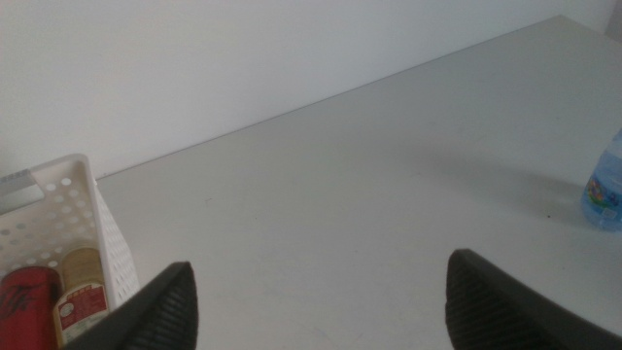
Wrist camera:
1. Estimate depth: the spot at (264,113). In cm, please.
68.9 centimeters
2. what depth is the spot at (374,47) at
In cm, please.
69.3 centimeters
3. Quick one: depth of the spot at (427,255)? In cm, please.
49.2 centimeters
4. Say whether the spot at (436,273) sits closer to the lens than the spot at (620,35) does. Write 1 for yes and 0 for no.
1
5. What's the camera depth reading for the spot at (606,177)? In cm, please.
46.3 centimeters
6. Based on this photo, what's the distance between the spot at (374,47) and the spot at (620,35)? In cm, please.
58.0 centimeters
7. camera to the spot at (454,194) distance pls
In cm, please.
54.9 centimeters
